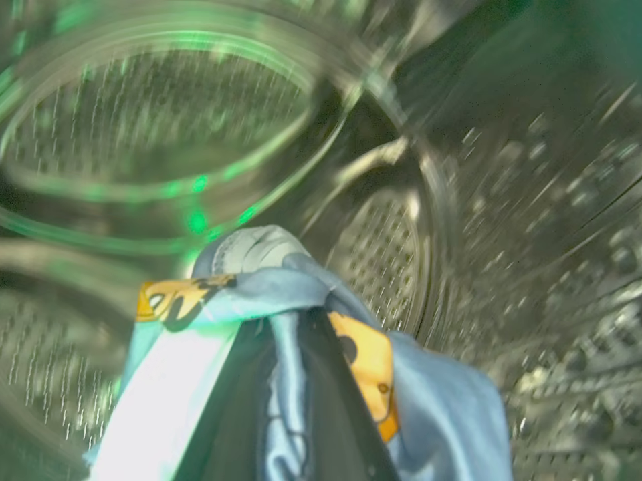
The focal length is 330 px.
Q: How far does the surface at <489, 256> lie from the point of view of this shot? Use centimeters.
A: It's roughly 30.3cm from the lens.
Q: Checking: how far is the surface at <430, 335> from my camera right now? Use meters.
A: It's about 0.358m away.
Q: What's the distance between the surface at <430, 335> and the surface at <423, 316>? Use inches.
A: 0.8in or so.
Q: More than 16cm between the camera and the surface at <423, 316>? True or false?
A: true
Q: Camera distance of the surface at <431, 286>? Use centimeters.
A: 35.0cm or so.
